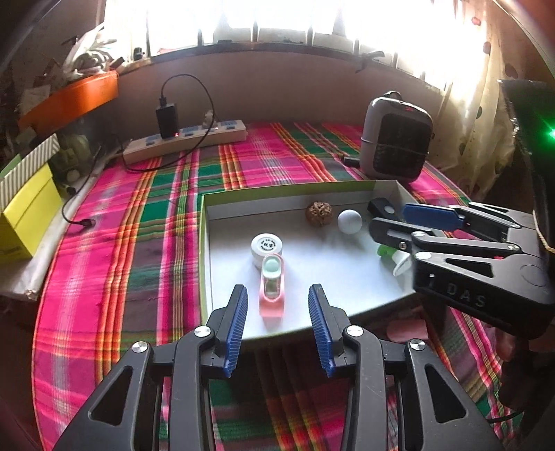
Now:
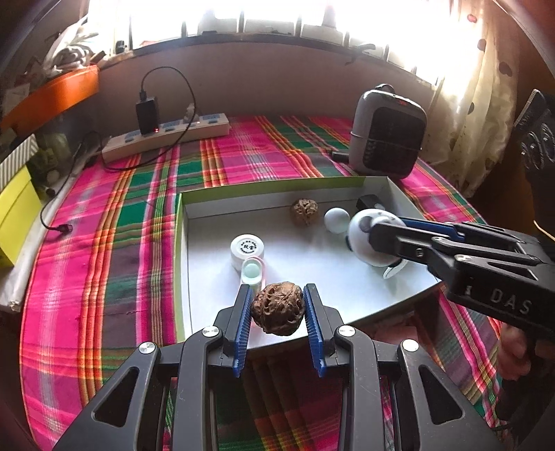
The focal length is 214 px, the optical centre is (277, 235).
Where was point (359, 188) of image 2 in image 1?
[370, 191]
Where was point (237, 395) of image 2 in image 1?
[251, 375]
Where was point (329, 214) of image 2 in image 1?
[342, 216]
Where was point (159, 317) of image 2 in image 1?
[180, 303]
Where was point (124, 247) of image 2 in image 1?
[147, 241]
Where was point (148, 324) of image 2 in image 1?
[170, 309]
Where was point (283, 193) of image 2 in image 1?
[299, 196]
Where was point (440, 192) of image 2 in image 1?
[448, 194]
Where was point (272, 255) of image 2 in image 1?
[289, 253]
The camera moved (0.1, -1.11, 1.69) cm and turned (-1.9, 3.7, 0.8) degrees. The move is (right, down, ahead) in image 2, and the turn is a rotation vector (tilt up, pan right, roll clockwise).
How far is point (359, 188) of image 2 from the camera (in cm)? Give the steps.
Match in image 1: (370, 191)
Lens distortion: too large to triangulate
Estimated depth ≈ 23.7 cm
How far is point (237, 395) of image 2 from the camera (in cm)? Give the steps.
Match in image 1: (251, 375)
Lens distortion: too large to triangulate
Estimated depth ≈ 11.0 cm
